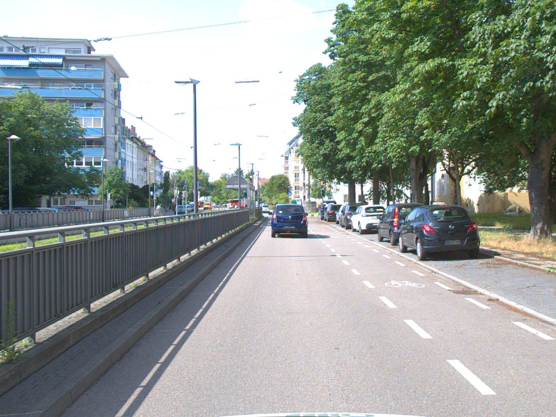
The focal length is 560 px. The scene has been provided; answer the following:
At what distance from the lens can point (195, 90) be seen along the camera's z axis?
15.7 metres

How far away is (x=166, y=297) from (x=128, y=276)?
2.47ft

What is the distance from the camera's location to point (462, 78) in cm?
1622

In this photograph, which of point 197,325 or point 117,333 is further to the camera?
point 197,325

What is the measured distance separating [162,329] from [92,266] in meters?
1.12

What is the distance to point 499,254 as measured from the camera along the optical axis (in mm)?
15441

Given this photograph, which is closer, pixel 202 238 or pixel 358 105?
pixel 202 238

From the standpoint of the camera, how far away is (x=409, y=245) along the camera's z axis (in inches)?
693

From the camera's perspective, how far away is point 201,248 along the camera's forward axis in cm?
1531

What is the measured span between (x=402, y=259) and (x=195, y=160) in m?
6.48

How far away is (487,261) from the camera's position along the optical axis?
47.5 feet

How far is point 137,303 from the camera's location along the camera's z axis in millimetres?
7857

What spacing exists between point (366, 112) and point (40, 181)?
128 feet

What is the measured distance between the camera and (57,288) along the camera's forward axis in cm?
558

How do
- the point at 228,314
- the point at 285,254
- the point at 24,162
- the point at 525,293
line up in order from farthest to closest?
1. the point at 24,162
2. the point at 285,254
3. the point at 525,293
4. the point at 228,314

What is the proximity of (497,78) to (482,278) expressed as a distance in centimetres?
455

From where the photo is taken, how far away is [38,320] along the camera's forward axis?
5145 millimetres

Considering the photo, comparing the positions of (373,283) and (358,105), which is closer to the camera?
(373,283)

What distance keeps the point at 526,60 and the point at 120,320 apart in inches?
330

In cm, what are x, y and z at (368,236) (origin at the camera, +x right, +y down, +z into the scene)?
(431, 129, 2666)

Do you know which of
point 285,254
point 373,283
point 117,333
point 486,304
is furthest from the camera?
point 285,254

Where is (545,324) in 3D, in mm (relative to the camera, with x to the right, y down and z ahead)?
(3532, 1466, 7303)

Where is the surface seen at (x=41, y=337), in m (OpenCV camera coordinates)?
(-2.19, 1.14, 5.30)
